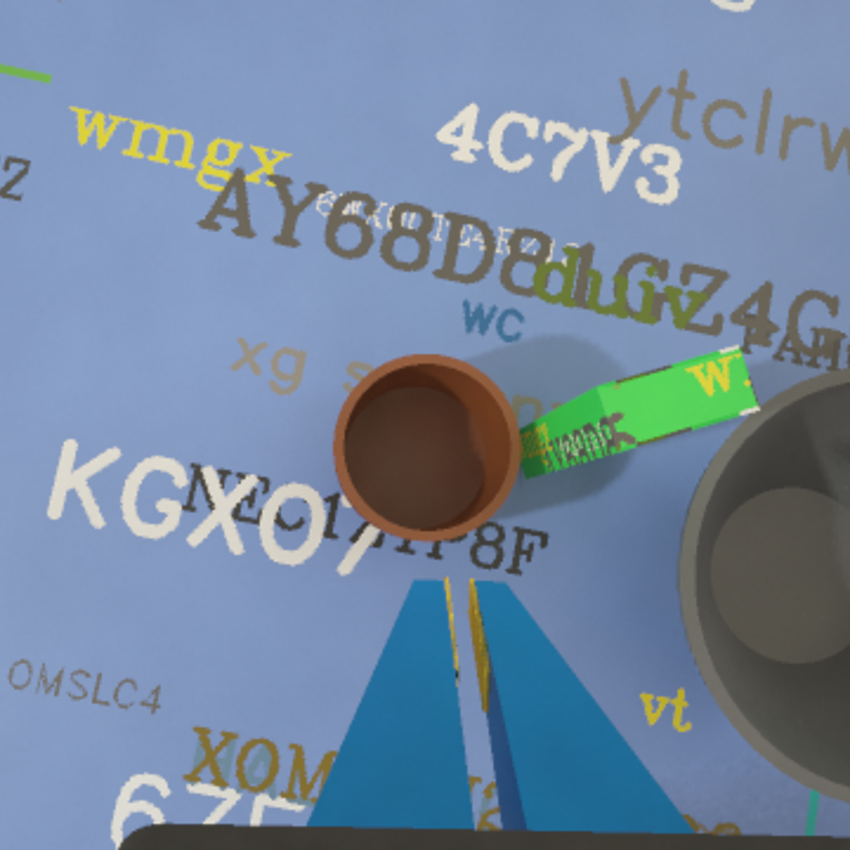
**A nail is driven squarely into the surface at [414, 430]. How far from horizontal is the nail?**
roughly 90°

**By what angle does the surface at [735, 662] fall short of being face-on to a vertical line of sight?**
roughly 61°

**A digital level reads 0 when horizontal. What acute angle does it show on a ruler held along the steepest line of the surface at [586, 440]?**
roughly 90°

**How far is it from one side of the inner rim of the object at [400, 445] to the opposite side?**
roughly 0.04 m

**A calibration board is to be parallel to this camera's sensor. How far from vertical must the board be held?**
roughly 81°

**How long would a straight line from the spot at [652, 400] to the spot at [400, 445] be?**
roughly 0.10 m

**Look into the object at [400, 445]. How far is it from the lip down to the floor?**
roughly 0.03 m

